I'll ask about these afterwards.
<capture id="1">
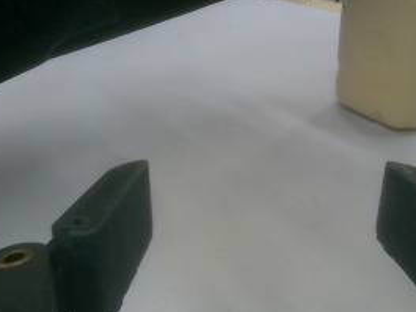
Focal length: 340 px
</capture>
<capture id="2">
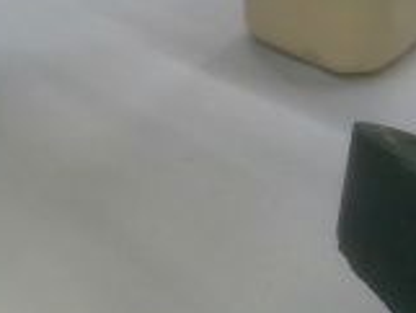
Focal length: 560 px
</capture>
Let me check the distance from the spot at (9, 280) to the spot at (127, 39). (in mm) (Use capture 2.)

The distance is about 173 mm.

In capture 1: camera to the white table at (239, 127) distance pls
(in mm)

I'd estimate 304 mm.

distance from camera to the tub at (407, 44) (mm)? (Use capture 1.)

220 mm from the camera.

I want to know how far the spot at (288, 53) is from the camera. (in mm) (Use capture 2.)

Around 314 mm.

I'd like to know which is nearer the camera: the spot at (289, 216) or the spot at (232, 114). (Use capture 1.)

The spot at (289, 216) is nearer.

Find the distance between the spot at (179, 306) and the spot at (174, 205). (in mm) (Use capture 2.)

Estimated: 47 mm.

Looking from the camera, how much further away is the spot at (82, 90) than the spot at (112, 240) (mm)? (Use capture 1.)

Around 332 mm deeper.

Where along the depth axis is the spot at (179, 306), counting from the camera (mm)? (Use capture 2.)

204 mm from the camera.

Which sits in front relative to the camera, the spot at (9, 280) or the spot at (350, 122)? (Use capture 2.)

the spot at (9, 280)

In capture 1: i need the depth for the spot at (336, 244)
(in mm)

About 197 mm.

